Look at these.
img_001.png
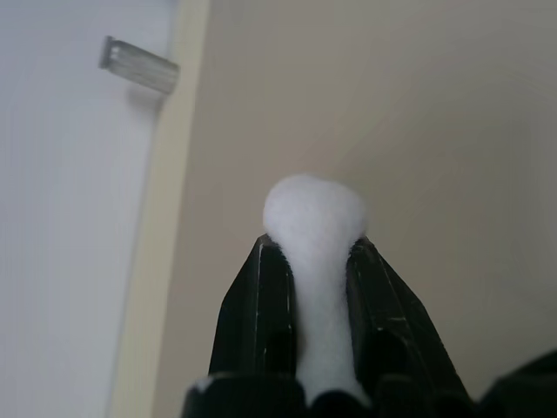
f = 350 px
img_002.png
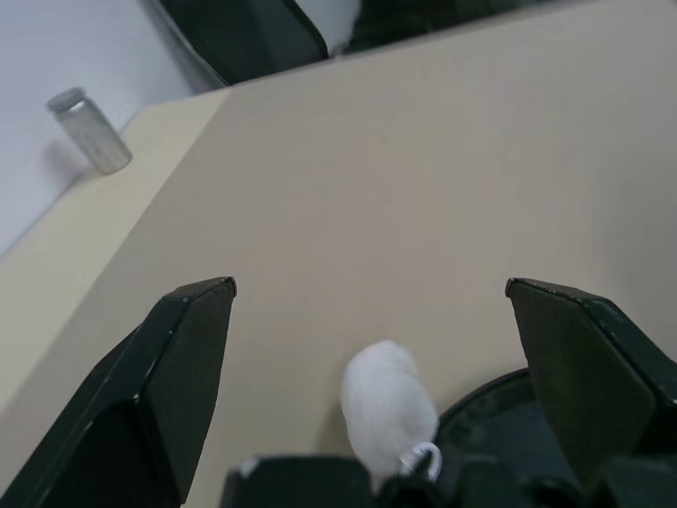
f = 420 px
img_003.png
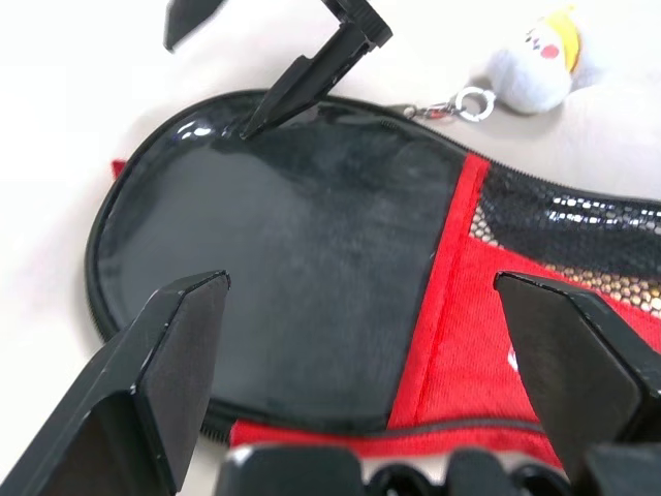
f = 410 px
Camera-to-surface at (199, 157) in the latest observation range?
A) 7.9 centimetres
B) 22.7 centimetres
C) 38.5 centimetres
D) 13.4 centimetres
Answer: B
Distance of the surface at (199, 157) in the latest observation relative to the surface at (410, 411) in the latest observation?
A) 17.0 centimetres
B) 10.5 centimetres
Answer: A
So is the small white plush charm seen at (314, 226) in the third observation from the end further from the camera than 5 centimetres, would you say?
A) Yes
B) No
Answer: A
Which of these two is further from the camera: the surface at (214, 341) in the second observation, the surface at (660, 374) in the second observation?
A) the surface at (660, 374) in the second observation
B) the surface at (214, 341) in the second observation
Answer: B
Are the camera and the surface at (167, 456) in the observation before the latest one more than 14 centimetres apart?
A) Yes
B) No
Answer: B
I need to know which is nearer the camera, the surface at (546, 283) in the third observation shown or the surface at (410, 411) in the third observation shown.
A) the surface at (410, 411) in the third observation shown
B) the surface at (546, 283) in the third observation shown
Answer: B
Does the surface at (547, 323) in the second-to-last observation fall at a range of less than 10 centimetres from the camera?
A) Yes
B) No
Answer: A
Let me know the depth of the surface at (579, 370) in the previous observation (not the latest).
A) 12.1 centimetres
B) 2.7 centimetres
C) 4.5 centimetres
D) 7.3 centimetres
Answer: D
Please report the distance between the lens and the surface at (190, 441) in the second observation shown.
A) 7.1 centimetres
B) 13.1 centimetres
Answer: A
